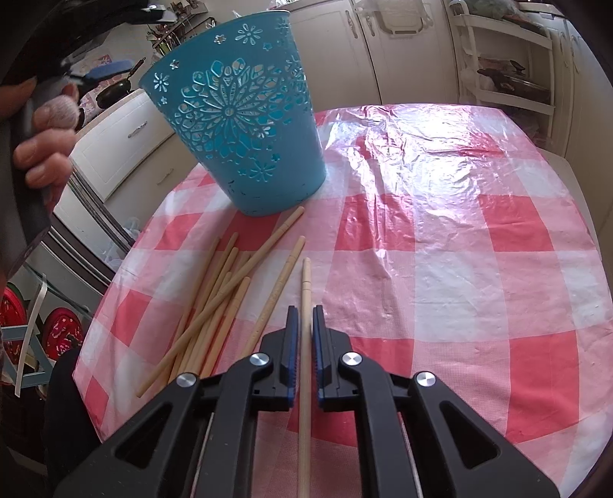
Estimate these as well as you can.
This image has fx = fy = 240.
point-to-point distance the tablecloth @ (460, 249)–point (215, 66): 188 mm
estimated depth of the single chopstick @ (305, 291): 141 mm
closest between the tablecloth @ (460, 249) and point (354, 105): The tablecloth @ (460, 249)
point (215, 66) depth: 98 mm
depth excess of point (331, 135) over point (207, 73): 169 mm
